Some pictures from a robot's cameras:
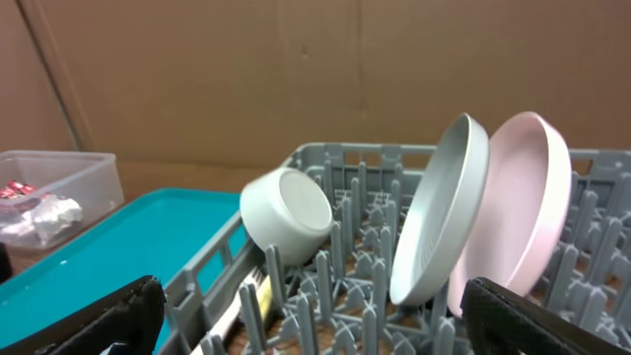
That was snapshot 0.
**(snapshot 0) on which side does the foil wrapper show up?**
left

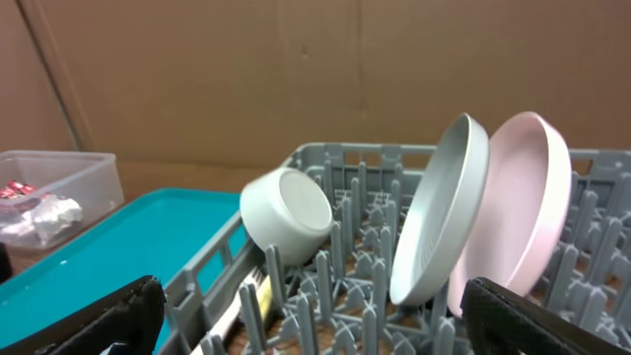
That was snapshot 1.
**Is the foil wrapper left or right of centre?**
left

